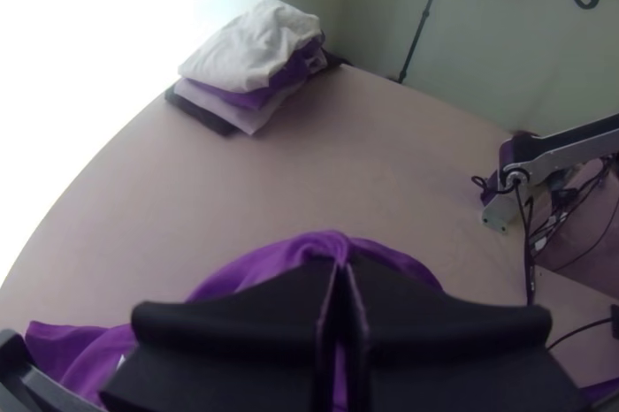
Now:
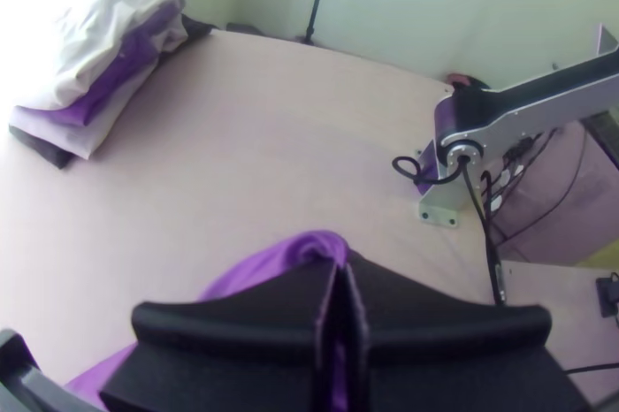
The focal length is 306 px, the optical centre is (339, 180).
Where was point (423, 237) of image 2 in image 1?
[483, 235]
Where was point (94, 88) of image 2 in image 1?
[270, 86]
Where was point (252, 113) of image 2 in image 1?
[375, 131]
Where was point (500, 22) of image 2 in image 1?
[569, 86]
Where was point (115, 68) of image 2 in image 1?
[280, 76]
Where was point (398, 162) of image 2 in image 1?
[474, 178]
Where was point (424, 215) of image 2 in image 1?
[485, 220]
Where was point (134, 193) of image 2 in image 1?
[289, 165]
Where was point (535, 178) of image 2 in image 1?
[575, 224]
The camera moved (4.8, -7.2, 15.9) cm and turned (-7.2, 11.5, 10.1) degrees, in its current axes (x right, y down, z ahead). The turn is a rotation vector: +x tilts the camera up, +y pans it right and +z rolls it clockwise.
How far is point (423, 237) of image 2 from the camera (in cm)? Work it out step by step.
Match in image 1: (483, 235)
Lens distortion: too large to triangulate
Depth by eye ≈ 34.3 cm
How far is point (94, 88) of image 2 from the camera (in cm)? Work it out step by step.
Match in image 1: (270, 86)
Lens distortion: too large to triangulate
Depth by eye ≈ 25.6 cm
